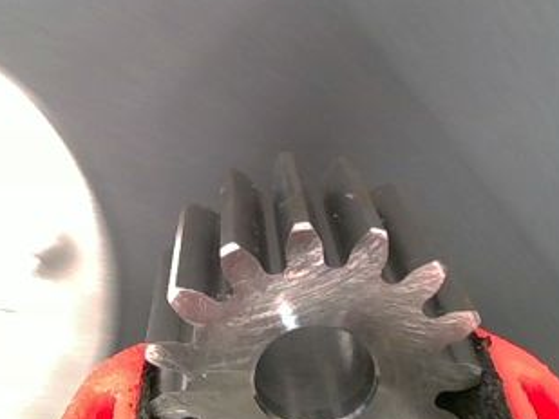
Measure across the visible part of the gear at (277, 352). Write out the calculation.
True size ≈ 3.6 cm
Edge pixels: (181, 418), (424, 254)
Apparent size = √((424 - 181)² + (418 - 254)²) = 293 px
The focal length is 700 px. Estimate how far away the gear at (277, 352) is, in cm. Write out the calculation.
Depth = focal length × true size / apparent size = 700 × 3.6 / 293 = 8.6 cm
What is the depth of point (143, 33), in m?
0.16
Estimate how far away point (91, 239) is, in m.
0.16
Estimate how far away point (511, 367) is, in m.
0.08
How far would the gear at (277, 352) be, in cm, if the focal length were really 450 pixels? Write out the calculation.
Depth = focal length × true size / apparent size = 450 × 3.6 / 293 = 5.5 cm
